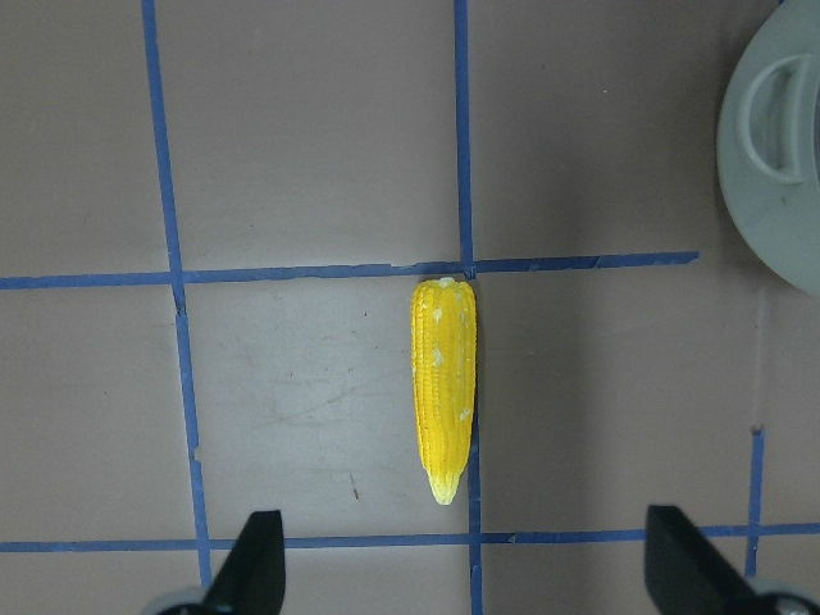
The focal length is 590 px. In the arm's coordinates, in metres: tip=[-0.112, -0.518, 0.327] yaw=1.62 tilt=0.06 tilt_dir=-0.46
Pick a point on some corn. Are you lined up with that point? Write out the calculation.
Corn: at (442, 310)
Going straight down, the gripper lands at: (440, 329)
Offset right in the image ≈ 0.001 m
Offset up in the image ≈ 0.014 m
Image right, in the arm's axes = (cos(yaw), sin(yaw)) = (cos(1.62), sin(1.62)) = (-0.049, 0.999)
Image up, in the arm's axes = (-sin(yaw), cos(yaw)) = (-0.999, -0.049)
Move = offset right * image right + offset up * image up = 0.001 * (-0.049, 0.999) + 0.014 * (-0.999, -0.049) = (-0.014, 0.000) m
Target = tip + move = (-0.112, -0.518) + (-0.014, 0.000) = (-0.126, -0.518) m
Distance to move = sqrt((-0.014)^2 + 0.000^2) = 0.014 m
Lined up (within 0.02 m)? 0.014 < 0.02, so yes
